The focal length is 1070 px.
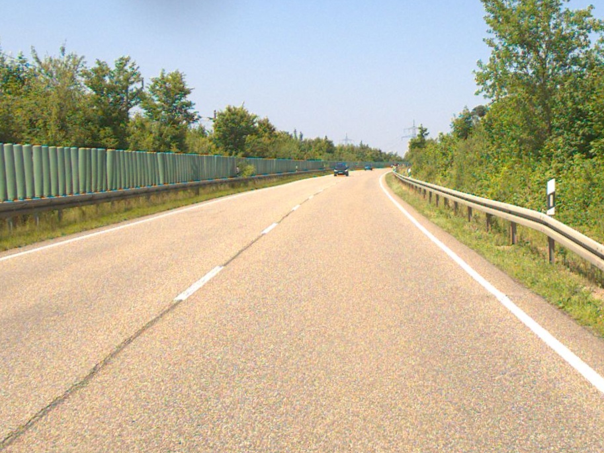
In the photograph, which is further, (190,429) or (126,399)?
(126,399)

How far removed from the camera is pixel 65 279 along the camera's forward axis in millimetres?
14681

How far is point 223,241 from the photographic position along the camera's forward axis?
2186cm

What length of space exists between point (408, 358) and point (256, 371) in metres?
1.29

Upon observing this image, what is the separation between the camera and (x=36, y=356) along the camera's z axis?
345 inches

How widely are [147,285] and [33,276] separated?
2.14 meters

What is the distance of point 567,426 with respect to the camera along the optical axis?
6415 mm

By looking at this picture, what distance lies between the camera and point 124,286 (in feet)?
45.4

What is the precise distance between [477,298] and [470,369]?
448 centimetres

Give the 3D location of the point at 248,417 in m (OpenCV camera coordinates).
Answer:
(-0.33, 1.13, 6.72)

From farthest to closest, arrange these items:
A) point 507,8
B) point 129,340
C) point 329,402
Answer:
1. point 507,8
2. point 129,340
3. point 329,402

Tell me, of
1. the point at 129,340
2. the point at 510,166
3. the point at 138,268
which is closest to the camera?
the point at 129,340

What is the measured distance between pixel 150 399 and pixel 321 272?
8463mm

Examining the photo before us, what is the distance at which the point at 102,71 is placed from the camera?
159 feet

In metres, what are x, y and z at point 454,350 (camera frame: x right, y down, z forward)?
(1.29, 1.00, 9.05)

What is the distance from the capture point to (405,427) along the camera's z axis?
21.2ft

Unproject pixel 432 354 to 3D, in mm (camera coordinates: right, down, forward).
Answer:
(1089, 1006, 8891)

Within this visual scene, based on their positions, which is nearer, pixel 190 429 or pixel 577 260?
pixel 190 429

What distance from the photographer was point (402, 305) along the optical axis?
470 inches

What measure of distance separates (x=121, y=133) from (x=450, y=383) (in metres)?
43.0

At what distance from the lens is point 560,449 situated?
5852mm

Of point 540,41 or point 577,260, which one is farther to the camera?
point 540,41

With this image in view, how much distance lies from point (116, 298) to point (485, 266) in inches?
253
